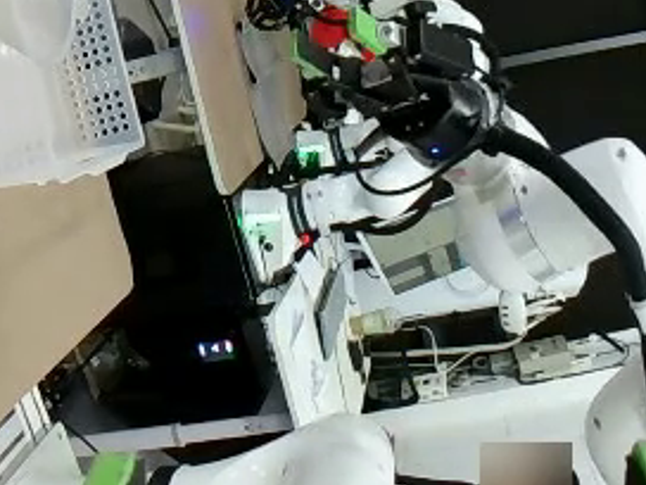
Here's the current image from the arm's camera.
Which is nearer to the camera, would you say: the point at (x=369, y=210) or the point at (x=393, y=288)?
[A] the point at (x=393, y=288) [B] the point at (x=369, y=210)
[B]
How far away from the viewer does the point at (x=492, y=372) sit?
[A] 9.8 ft [B] 26.0 ft [C] 15.9 ft
[C]
Need to know the nearer one: the point at (x=559, y=402) or the point at (x=124, y=150).
[A] the point at (x=124, y=150) [B] the point at (x=559, y=402)
[A]
How far is the point at (x=264, y=212) from where the picture was taken?
[A] 1.9 ft [B] 6.4 ft [C] 3.5 ft [D] 1.0 ft
[B]
I'd like the distance from the camera to the point at (x=518, y=369).
[A] 15.7 ft [B] 9.7 ft
[A]
how far apart the point at (x=492, y=372) and the point at (x=559, y=402)
[A] 2.8 ft [B] 1.7 ft
[B]
